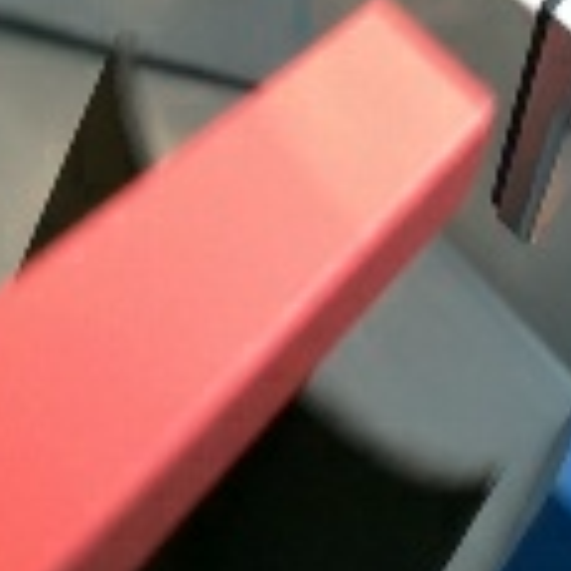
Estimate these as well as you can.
Depth comparison of the spot at pixel x=116, y=315 and the spot at pixel x=439, y=62: the farther is the spot at pixel x=439, y=62.
Depth comparison of the spot at pixel x=355, y=538 and the spot at pixel x=359, y=335: the farther is the spot at pixel x=359, y=335.
Depth comparison of the spot at pixel x=27, y=479 and the spot at pixel x=290, y=449: the farther is the spot at pixel x=290, y=449.
The distance from the spot at pixel x=290, y=449 to the spot at pixel x=359, y=335 is 20.7 cm.
The depth of the spot at pixel x=300, y=389 is 17.3 cm.
